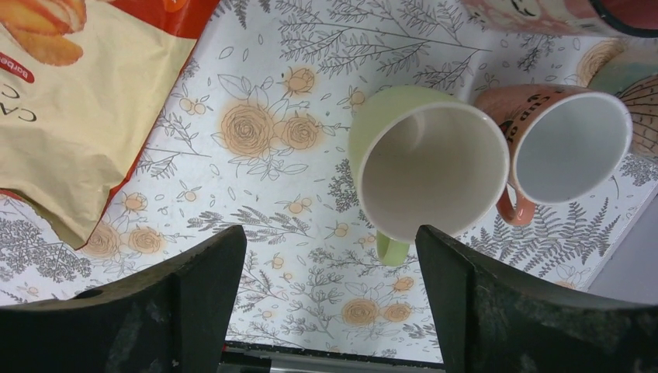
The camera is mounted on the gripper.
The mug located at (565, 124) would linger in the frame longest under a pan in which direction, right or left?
right
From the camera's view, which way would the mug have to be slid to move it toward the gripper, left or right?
left
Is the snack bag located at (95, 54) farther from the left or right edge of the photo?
right
